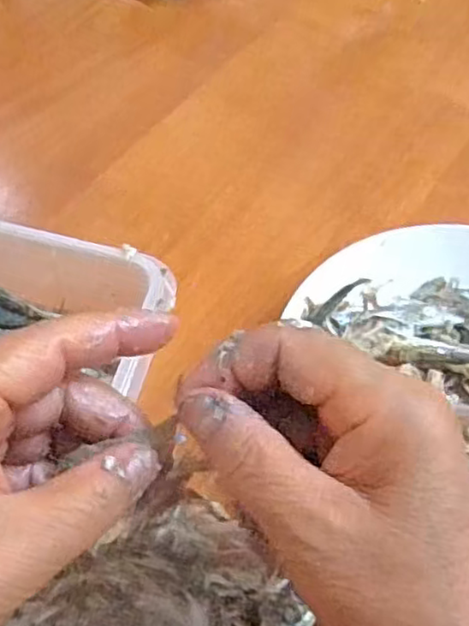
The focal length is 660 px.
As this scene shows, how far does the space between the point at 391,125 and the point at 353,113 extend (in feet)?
0.089

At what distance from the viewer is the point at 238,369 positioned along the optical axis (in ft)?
0.682

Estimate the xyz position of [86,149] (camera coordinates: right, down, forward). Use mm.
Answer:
(-102, -112, 444)

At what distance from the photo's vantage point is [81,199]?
41.2 centimetres

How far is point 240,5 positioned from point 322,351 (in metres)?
0.424

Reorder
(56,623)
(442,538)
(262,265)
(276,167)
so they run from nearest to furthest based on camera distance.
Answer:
(442,538)
(56,623)
(262,265)
(276,167)

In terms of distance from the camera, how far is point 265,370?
0.206 meters

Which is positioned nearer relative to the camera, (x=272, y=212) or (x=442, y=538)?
(x=442, y=538)

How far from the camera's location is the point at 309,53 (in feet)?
1.665

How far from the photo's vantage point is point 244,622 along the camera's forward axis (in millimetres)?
260

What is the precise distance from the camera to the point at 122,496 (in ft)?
0.645

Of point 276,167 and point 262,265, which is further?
point 276,167

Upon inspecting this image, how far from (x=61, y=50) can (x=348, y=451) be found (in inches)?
16.89

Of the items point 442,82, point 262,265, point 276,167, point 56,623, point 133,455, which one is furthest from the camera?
point 442,82

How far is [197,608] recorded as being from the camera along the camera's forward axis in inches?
10.04

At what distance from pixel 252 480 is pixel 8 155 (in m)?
0.329

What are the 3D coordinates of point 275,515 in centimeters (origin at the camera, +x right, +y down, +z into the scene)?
(1.1, 5.8, 18.9)

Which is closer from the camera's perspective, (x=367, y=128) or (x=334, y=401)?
(x=334, y=401)

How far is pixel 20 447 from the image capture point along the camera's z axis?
217 mm

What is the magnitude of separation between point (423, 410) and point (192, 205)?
0.257 metres

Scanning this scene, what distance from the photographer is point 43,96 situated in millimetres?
476

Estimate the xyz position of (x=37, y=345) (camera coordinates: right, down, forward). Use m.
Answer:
(-0.058, 0.010, 0.190)

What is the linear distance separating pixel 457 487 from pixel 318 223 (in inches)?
9.89
